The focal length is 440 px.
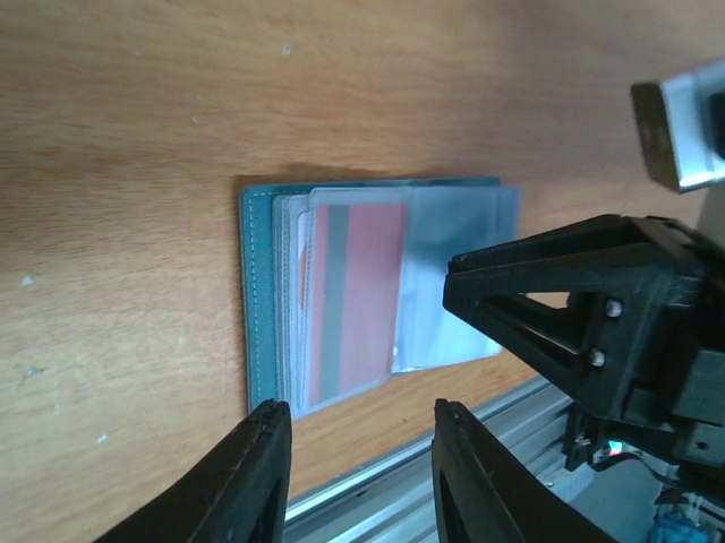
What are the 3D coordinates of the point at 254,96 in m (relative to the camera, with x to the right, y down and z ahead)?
(-0.038, -0.062, 0.158)

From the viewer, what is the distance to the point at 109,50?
0.13 meters

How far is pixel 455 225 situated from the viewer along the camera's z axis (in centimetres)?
22.1

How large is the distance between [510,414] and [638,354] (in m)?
0.21

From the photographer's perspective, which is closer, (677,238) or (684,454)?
(684,454)

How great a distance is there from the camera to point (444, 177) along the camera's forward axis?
9.05 inches

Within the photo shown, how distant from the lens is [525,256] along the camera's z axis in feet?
0.65

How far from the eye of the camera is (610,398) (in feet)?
0.53

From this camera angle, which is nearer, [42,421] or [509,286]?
[42,421]

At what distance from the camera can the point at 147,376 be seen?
157 millimetres

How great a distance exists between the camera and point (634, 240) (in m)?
0.18

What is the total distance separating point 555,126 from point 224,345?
243mm

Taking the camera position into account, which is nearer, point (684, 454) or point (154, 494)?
point (684, 454)

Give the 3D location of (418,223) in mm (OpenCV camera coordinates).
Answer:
(28, -21, 210)

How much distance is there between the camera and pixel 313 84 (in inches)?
6.76

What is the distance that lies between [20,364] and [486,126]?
0.754ft

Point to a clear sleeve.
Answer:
[453,226]

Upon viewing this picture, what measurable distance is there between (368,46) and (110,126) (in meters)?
0.11
